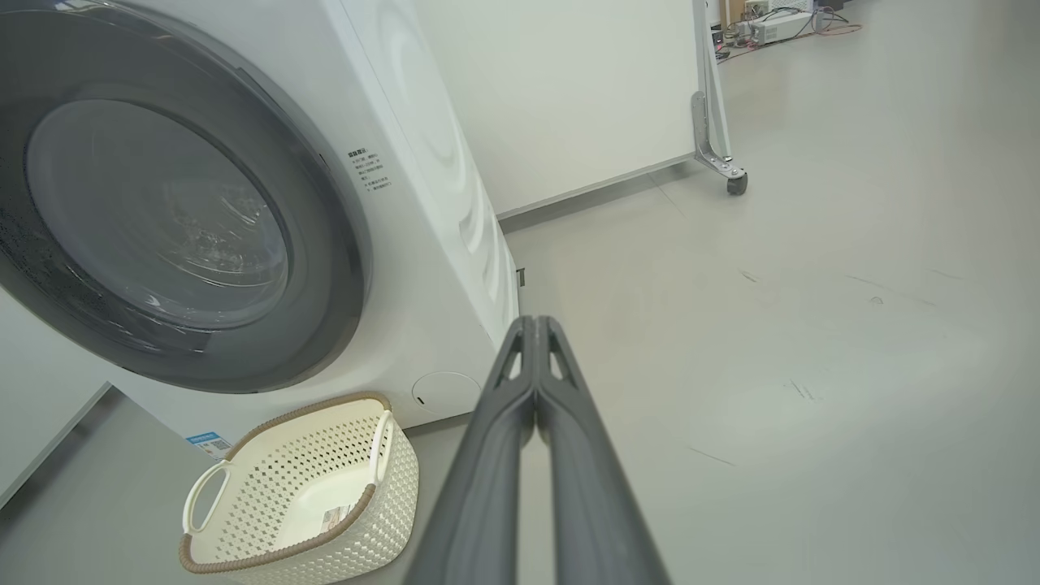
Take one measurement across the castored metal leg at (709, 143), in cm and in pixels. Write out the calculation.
Actual size ≈ 25.5 cm
Edge pixels: (691, 110), (736, 194)
Size in pixels = √((736 - 691)² + (194 - 110)²) = 95 px
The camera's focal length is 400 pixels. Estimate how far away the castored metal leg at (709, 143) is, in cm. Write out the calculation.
Distance = focal length × actual size / size in pixels = 400 × 25.5 / 95 = 107.4 cm
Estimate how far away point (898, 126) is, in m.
1.023
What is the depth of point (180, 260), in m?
0.518
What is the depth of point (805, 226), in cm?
83.3
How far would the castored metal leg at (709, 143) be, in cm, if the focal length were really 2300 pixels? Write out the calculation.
Distance = focal length × actual size / size in pixels = 2300 × 25.5 / 95 = 617.4 cm
